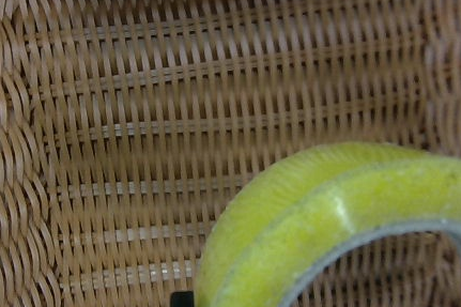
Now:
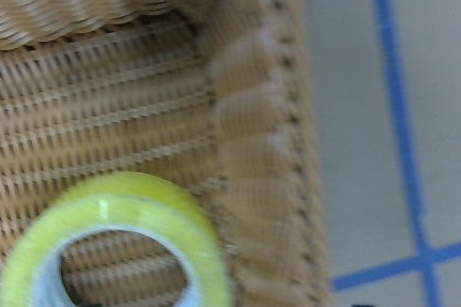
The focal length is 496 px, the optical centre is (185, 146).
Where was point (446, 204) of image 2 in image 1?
out of view
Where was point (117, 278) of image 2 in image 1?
hidden
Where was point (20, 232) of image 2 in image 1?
[165, 197]
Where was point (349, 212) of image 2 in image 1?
out of view
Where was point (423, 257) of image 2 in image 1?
out of view
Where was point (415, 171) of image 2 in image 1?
out of view
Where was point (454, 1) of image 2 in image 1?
out of view
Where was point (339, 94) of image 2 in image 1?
out of view
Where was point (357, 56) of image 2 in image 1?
out of view
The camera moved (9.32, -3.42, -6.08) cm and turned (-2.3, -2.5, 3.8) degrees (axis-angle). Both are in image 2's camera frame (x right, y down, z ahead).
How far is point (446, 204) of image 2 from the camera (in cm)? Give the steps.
Match in image 1: out of view, so can't triangulate
Estimated depth ≈ 29.6 cm
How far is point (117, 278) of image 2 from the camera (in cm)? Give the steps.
Match in image 1: hidden, so can't triangulate
Estimated depth ≈ 28.3 cm
